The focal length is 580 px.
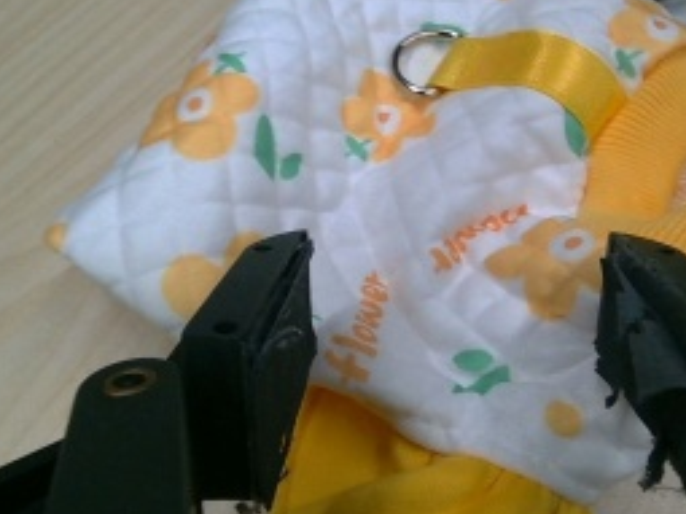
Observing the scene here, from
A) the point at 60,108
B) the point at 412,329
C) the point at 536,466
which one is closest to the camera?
the point at 536,466

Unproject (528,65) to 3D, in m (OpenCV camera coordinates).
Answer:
(0.044, -0.045, 0.133)

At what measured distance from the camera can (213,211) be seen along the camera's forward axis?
0.437ft

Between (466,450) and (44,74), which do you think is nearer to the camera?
(466,450)

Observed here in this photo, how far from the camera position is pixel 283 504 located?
105 mm

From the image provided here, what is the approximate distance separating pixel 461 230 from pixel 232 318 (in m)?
0.07

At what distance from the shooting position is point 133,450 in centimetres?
5.8

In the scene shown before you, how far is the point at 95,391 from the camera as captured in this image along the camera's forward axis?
0.07 meters

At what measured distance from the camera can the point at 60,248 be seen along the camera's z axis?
140 millimetres

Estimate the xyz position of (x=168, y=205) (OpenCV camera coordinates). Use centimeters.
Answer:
(-3.8, -1.1, 13.4)

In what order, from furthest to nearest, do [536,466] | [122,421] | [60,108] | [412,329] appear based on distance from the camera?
[60,108] → [412,329] → [536,466] → [122,421]

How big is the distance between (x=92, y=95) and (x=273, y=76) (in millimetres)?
84

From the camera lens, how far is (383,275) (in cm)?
12.8

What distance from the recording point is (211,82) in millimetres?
140

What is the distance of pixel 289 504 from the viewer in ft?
0.34

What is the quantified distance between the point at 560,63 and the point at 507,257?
0.172 ft

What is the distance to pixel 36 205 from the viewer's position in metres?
0.18

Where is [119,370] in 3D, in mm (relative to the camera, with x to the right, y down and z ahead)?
(-26, 13, 71)

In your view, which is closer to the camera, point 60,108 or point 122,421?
point 122,421

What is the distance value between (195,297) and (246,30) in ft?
0.23

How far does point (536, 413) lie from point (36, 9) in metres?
0.22

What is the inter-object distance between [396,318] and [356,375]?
18mm

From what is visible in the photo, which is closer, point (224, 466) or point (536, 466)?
point (224, 466)
